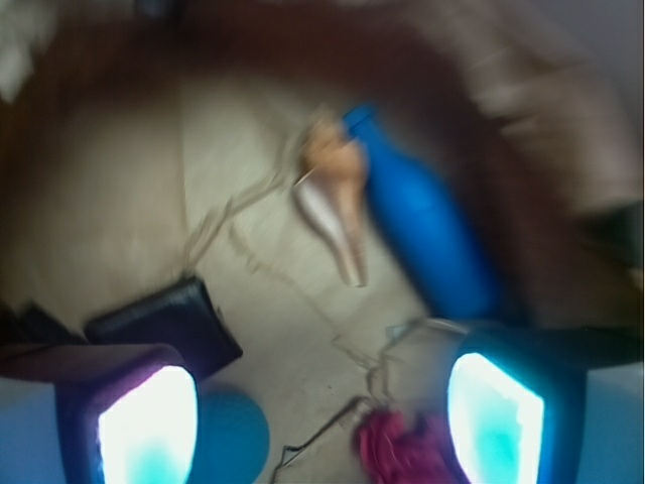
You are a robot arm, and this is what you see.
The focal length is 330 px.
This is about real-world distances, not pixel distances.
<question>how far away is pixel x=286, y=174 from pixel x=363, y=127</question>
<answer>My estimate is 4.5 centimeters.</answer>
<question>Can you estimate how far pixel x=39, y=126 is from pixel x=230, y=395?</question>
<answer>Around 15.5 centimeters.</answer>
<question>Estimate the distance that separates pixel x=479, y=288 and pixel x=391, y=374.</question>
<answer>Approximately 6.2 centimeters.</answer>
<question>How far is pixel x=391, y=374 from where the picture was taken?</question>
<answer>Roughly 17.2 centimeters.</answer>
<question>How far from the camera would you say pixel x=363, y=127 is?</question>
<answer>It's roughly 15.7 centimeters from the lens.</answer>
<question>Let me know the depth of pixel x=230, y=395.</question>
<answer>I'd estimate 14.3 centimeters.</answer>
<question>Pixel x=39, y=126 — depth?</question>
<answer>Maybe 14.8 centimeters.</answer>
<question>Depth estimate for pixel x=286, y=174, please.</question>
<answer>Depth: 17.3 centimeters.</answer>
